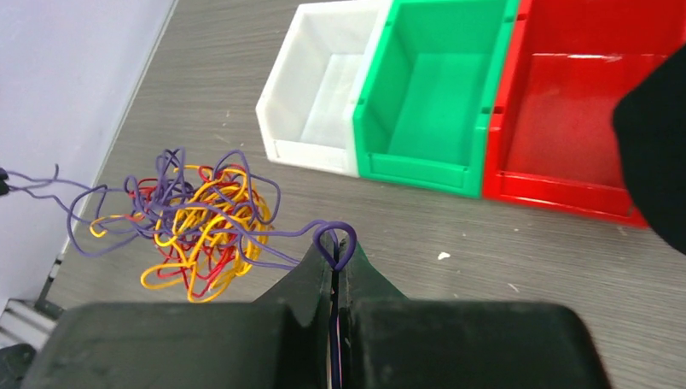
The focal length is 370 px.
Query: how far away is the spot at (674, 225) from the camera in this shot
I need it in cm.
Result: The camera is 17.0 centimeters from the spot at (674, 225).
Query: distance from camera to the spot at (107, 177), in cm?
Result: 61.4 centimeters or so.
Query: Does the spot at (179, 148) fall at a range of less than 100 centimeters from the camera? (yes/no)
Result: yes
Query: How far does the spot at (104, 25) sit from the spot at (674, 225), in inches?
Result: That's roughly 34.1 inches.
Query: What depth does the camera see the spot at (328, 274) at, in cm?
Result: 9.9 centimeters or so.
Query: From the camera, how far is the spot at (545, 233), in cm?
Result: Maybe 31.7 centimeters.
